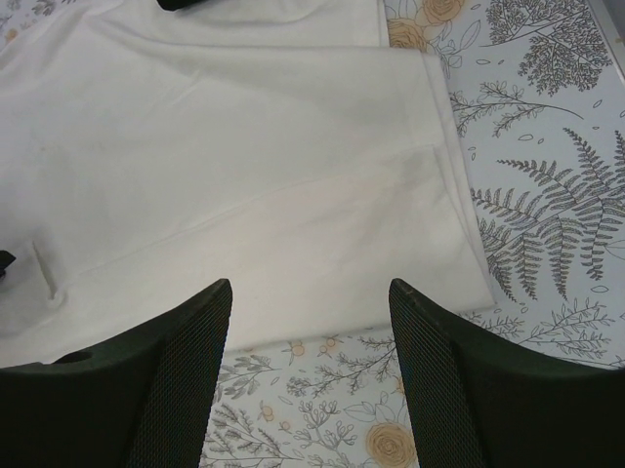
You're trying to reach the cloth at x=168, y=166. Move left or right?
Left

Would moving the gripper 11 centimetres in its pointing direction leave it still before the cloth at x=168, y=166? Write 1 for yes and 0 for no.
1

